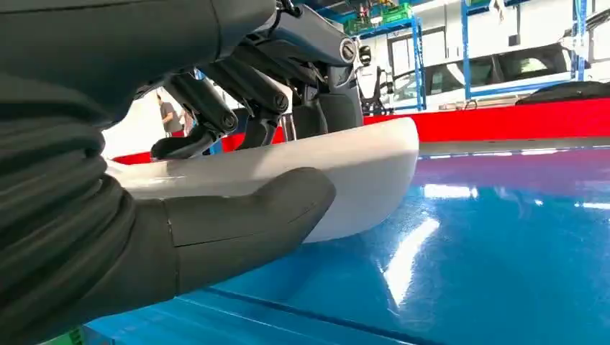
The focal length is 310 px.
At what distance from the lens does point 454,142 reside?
0.459 meters

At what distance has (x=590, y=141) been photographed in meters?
0.361

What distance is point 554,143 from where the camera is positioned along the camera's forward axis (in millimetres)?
383

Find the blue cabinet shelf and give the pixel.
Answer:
(490, 244)
